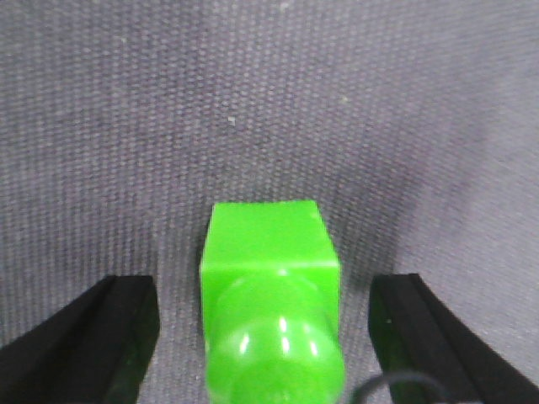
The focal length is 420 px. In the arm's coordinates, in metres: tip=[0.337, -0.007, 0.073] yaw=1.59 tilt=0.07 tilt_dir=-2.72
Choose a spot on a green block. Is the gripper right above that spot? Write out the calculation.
Green block: at (265, 240)
Going straight down, the gripper lands at: (259, 273)
Offset right in the picture ≈ 0.001 m
Offset up in the picture ≈ 0.023 m
Picture right, in the arm's axes = (cos(yaw), sin(yaw)) = (cos(1.59), sin(1.59)) = (-0.019, 1.000)
Picture up, in the arm's axes = (-sin(yaw), cos(yaw)) = (-1.000, -0.019)
Move = offset right · picture right + offset up · picture up = 0.001 · (-0.019, 1.000) + 0.023 · (-1.000, -0.019) = (-0.023, 0.001) m
Target = tip + move = (0.337, -0.007) + (-0.023, 0.001) = (0.314, -0.006) m
Length of the move = √((-0.023)² + 0.001²) = 0.023 m
Lined up (within 0.02 m)? 0.023 ≥ 0.02, so no
